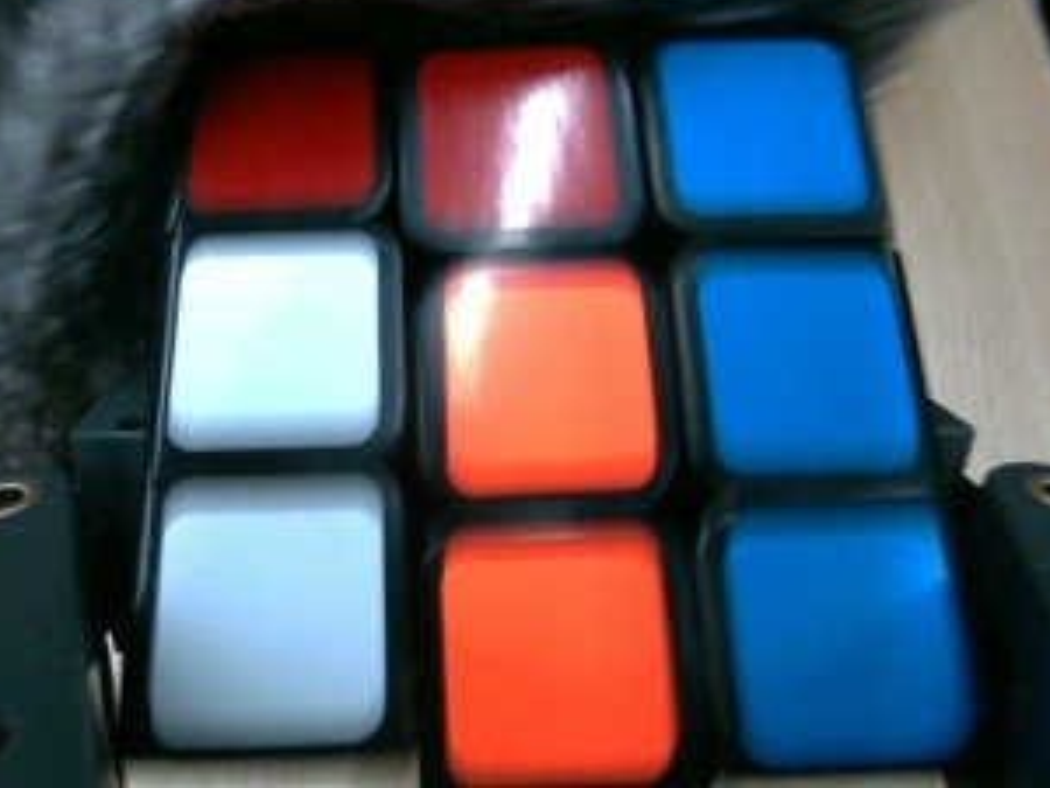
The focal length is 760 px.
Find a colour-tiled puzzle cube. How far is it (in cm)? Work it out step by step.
Location: (530, 404)
Edge pixels: (156, 420), (926, 405)
Size in pixels = sqrt((926 - 156)**2 + (420 - 405)**2) = 770 px
Physical size ~ 7.1 cm
Depth = focal length * physical size / size in pixels = 760 * 7.1 / 770 = 7.0 cm
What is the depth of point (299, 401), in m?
0.070
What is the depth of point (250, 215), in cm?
7.4
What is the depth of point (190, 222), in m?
0.074
